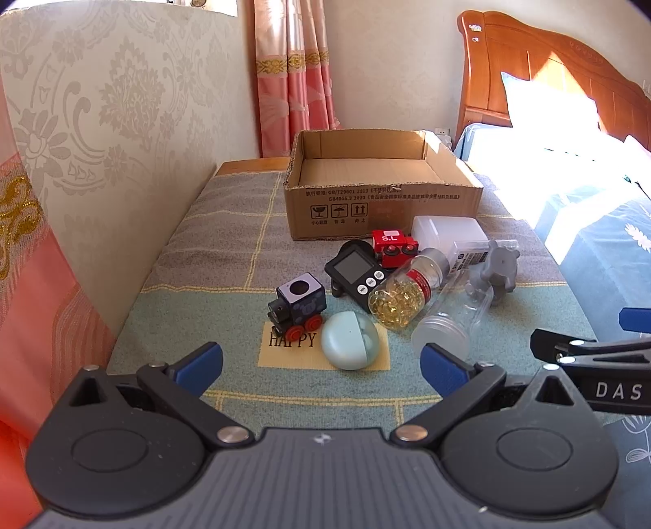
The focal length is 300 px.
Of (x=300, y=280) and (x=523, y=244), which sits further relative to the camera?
(x=523, y=244)

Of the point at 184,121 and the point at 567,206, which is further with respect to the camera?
the point at 567,206

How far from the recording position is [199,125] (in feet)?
1.629

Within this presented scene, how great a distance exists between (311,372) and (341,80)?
1.461 metres

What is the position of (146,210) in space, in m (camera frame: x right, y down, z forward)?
(-0.235, -0.085, 0.354)

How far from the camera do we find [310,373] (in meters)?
0.258

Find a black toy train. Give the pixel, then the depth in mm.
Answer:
[298,307], 262 mm

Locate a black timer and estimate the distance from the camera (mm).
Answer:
(356, 270), 325 mm

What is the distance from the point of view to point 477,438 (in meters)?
0.051

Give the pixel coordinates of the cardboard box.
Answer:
(378, 204)

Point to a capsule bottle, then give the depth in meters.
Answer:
[402, 290], 0.275 meters

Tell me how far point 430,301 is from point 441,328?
0.289ft

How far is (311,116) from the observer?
3.506 feet

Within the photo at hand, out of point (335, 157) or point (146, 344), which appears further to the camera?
point (335, 157)

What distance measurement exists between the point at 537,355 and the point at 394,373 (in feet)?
0.451

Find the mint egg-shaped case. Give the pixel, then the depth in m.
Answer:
[350,339], 0.258 m

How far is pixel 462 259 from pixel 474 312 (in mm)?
61

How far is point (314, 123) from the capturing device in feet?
3.595

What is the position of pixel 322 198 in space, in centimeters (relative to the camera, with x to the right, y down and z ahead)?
(0.1, -8.8, 34.8)

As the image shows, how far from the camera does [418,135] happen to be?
0.525m

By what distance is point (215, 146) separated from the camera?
0.594 m

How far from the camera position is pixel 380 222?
1.229 ft
